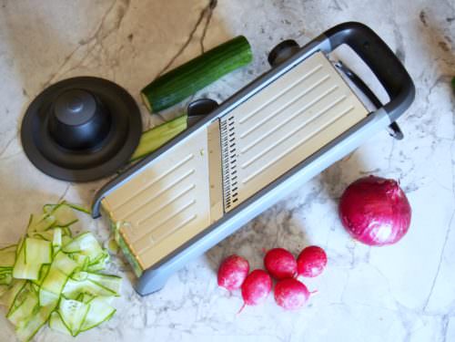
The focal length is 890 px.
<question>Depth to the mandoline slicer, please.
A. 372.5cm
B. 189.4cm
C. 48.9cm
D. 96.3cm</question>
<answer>D</answer>
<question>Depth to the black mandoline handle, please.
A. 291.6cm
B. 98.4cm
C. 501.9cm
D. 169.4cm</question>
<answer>B</answer>
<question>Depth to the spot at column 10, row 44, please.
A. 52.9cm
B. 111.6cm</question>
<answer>B</answer>
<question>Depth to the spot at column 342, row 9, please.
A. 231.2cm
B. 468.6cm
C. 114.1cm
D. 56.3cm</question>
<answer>C</answer>
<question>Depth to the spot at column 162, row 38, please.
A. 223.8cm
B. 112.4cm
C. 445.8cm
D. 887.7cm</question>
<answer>B</answer>
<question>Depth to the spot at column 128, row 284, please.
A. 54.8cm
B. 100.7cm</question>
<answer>B</answer>
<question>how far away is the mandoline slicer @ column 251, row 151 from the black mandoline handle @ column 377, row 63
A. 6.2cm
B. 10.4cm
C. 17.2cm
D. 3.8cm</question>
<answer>C</answer>
